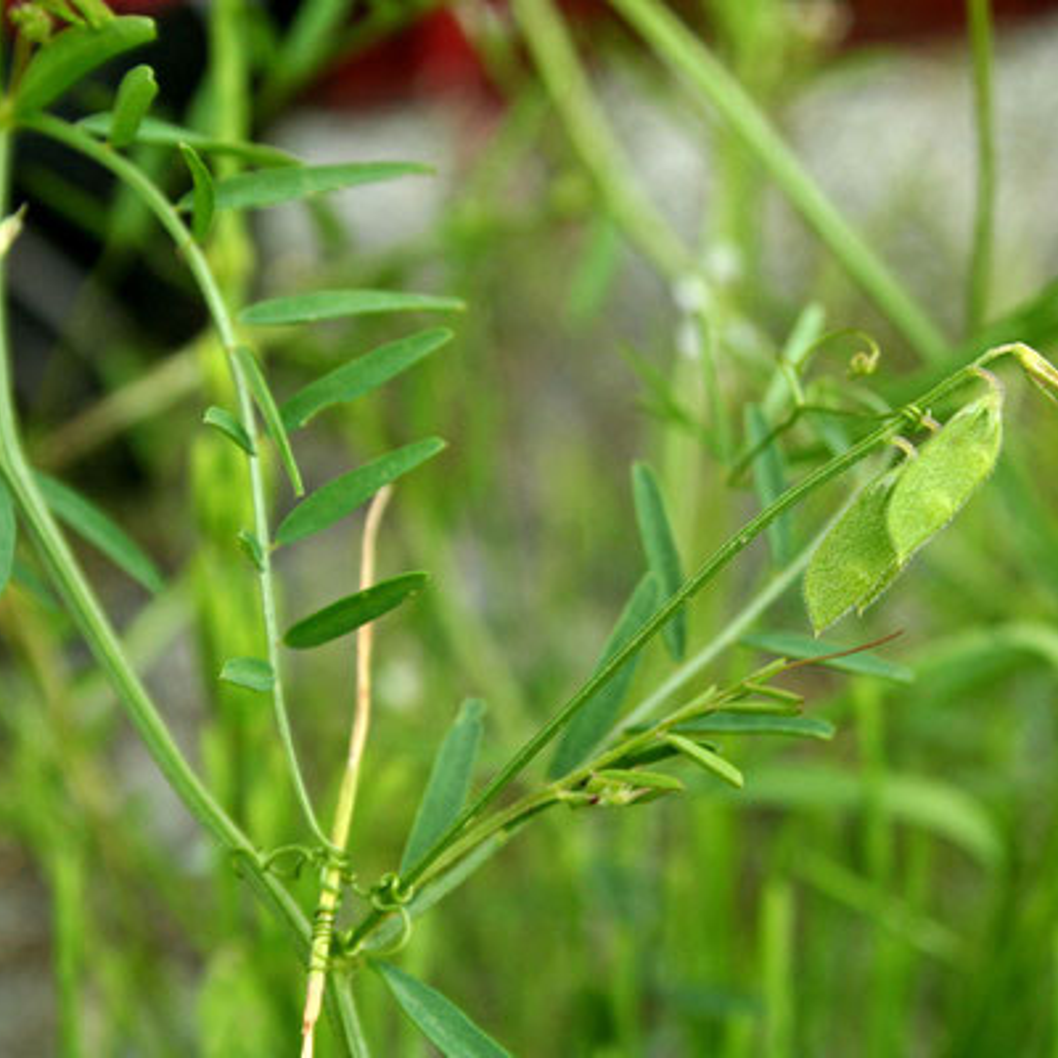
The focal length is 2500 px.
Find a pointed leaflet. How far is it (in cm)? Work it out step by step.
Location: (305, 181)
Endpoints: (183, 199), (429, 167)
Apparent size = sqrt((429 - 183)**2 + (199 - 167)**2) = 248 px
True size ~ 1.4 cm
Depth = focal length * true size / apparent size = 2500 * 1.4 / 248 = 14.1 cm
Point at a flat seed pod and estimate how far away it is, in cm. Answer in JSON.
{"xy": [945, 474], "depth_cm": 10.6}
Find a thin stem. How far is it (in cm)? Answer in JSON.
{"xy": [51, 532], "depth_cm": 12.4}
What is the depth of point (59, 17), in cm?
13.2
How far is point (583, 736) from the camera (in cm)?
13.5
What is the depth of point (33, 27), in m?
0.131
